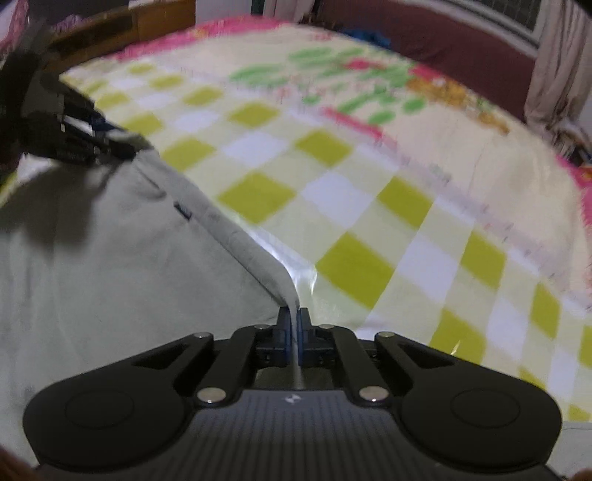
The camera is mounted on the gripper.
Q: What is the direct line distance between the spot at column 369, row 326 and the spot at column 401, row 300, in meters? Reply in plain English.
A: My estimate is 0.040 m.
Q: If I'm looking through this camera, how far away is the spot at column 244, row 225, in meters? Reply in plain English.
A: Looks like 0.235 m.
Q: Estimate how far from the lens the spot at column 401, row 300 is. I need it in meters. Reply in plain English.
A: That's 0.213 m.
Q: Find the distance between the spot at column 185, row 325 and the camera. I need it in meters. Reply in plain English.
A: It's roughly 0.162 m from the lens.
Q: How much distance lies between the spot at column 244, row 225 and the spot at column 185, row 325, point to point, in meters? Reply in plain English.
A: Estimated: 0.103 m.
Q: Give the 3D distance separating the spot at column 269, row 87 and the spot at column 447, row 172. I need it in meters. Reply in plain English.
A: Approximately 0.313 m.
